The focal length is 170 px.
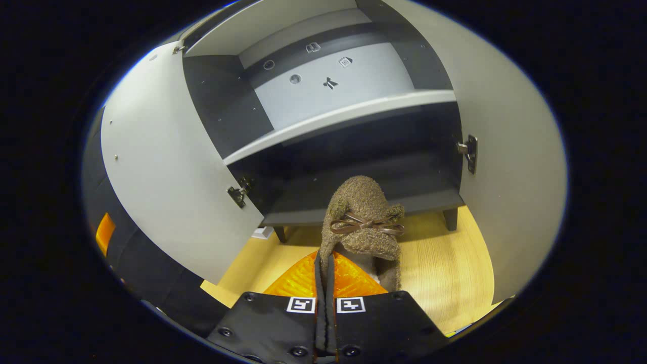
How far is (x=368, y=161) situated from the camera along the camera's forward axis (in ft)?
1.54

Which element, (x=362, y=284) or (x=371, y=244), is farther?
(x=371, y=244)

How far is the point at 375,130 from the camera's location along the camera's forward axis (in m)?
0.44

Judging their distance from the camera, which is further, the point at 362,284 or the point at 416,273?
the point at 416,273

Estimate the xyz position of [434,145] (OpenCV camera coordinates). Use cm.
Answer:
(29.2, -12.2, 34.2)

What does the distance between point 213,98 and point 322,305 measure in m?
0.52

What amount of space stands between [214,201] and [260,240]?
11.25 inches

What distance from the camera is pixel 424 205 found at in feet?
0.81

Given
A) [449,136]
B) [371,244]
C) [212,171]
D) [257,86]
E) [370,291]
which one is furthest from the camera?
[257,86]

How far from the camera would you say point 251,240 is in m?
0.52

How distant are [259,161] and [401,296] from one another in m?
0.47

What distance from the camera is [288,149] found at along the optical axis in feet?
1.82

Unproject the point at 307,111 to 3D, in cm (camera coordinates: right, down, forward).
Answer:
(-5.8, -28.0, 48.2)

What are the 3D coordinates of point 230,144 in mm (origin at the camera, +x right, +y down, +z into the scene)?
(-248, -123, 363)

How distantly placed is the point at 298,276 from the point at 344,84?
52.1 cm

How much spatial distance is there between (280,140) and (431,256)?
1.289 feet

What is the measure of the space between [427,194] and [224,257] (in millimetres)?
448

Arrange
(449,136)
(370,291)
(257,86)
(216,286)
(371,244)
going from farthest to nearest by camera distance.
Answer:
(257,86)
(216,286)
(449,136)
(371,244)
(370,291)

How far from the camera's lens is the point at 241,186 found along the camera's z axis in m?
0.37

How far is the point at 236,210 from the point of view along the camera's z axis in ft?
1.12

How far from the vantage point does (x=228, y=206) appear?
32.2 cm

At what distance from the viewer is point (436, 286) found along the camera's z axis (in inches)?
7.44
